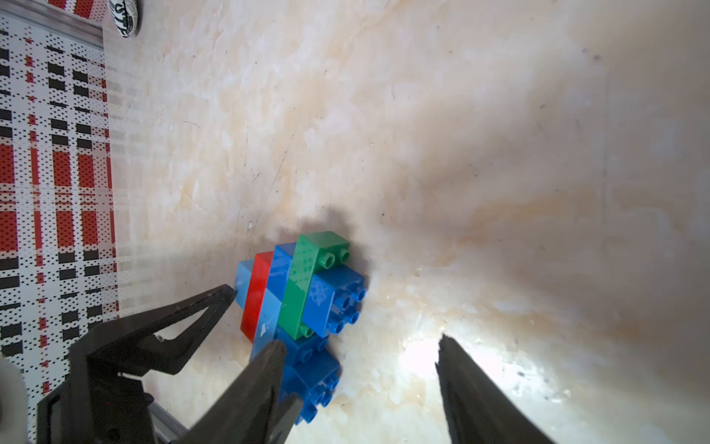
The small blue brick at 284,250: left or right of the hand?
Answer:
left
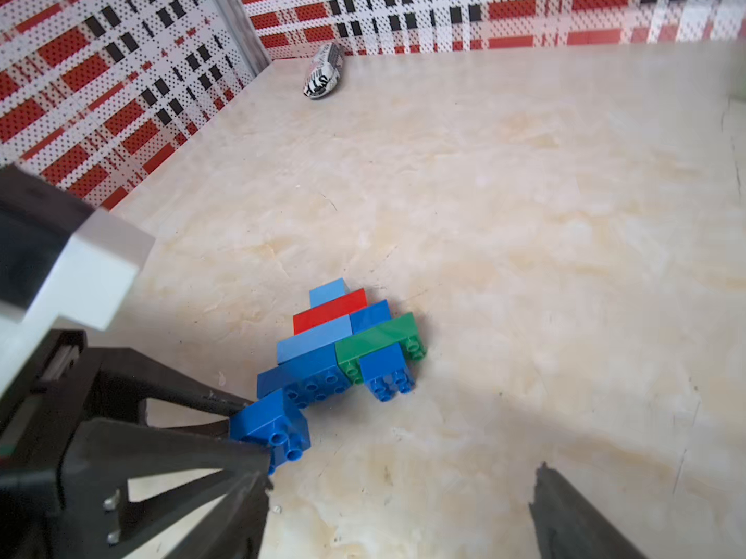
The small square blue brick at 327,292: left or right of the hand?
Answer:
left
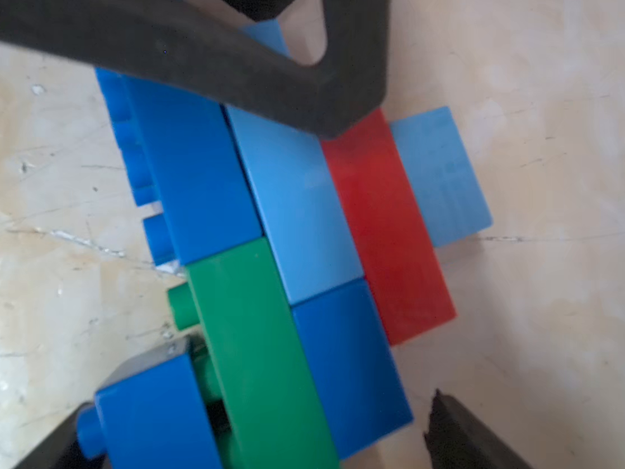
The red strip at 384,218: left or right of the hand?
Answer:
right
